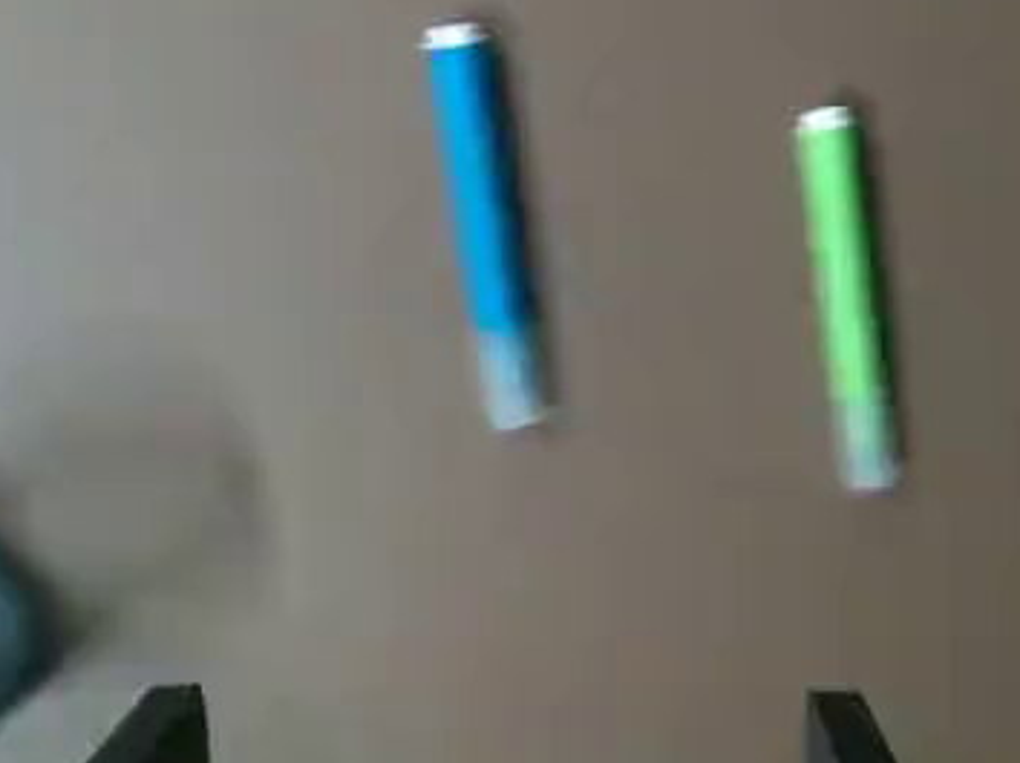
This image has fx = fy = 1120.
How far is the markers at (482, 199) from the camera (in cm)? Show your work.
Actual span ≈ 13.9 cm
Edges: (456, 20), (517, 427)
Span in pixels = √((517 - 456)² + (427 - 20)²) = 412 px
Depth = focal length × actual span / span in pixels = 1120 × 13.9 / 412 = 37.8 cm
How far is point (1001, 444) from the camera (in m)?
0.399
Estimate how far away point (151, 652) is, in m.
0.405
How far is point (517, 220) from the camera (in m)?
0.374
